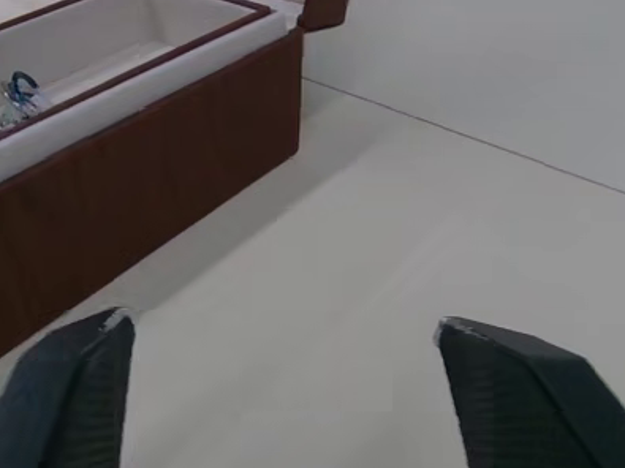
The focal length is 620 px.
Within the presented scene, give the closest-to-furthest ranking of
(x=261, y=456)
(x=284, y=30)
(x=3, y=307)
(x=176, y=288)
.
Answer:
1. (x=261, y=456)
2. (x=3, y=307)
3. (x=176, y=288)
4. (x=284, y=30)

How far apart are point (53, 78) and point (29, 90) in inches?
0.77

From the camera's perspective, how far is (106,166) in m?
0.181

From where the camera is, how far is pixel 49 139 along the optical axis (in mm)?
164

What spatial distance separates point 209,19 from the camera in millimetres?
246

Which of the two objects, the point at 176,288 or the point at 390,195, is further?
the point at 390,195

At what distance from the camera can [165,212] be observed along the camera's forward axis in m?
0.210

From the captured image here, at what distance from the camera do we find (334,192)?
24.2cm

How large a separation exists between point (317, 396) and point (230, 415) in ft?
0.077

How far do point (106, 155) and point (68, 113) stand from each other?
0.056 feet

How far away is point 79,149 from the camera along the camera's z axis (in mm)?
171

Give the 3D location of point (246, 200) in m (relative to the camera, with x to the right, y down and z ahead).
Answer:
(-0.026, -0.013, 0.236)

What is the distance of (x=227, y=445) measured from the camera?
148 mm

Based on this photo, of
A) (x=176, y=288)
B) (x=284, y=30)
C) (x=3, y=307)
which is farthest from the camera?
(x=284, y=30)

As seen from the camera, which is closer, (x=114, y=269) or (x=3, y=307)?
(x=3, y=307)

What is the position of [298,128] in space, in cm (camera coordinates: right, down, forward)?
(-0.7, -4.3, 25.8)

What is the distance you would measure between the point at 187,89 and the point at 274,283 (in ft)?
0.226

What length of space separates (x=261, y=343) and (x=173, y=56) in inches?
3.77

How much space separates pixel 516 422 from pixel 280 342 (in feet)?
0.354

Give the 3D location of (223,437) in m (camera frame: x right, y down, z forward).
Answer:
(-0.022, 0.051, 0.151)

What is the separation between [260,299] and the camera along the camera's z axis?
0.195m

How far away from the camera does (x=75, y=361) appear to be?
0.072 meters

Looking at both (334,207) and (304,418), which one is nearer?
(304,418)
